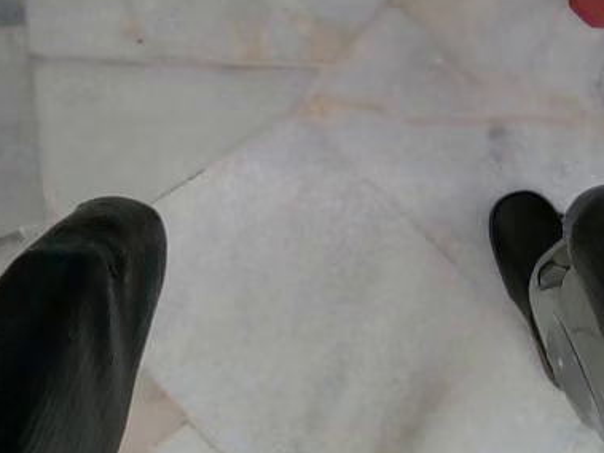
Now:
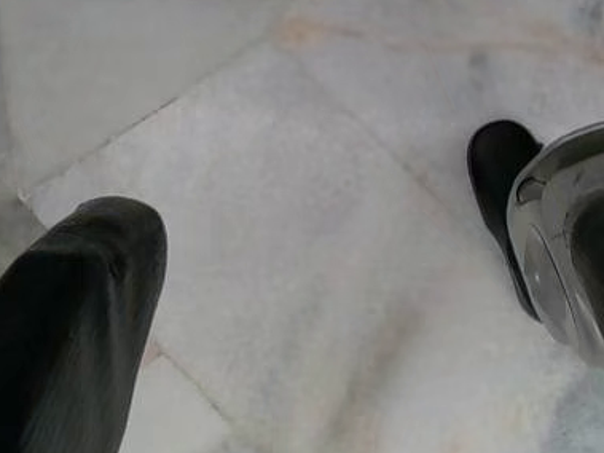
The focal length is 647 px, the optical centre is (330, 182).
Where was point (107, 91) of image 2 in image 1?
[138, 164]
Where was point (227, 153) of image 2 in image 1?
[252, 224]
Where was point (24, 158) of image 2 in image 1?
hidden
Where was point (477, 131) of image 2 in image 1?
[498, 202]
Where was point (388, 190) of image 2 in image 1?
[410, 260]
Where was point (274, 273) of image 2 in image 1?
[299, 342]
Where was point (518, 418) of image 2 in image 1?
out of view
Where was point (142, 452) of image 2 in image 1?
out of view
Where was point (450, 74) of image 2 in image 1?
[470, 146]
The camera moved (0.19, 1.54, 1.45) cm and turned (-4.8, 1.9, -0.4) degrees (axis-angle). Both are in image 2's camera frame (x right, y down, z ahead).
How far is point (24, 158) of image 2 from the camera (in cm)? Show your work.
Match in image 1: hidden, so can't triangulate
Depth ≈ 68.1 cm
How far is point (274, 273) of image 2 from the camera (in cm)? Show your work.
Match in image 1: (299, 342)
Lens distortion: small
With the camera's turn undone = (299, 342) rotated by (4.8, -1.9, 0.4) degrees = (277, 286)
Parallax in y = 286 - 273 = 13 px
Pixels from centre = 286 - 182 = 104 px
Depth = (focal length × move down - pixels from centre × move ahead) / parallax = (647 × 1.54 - 104 × 1.45) / 13 = (996.38 - 150.8) / 13 = 845.58 / 13 = 65.0 cm
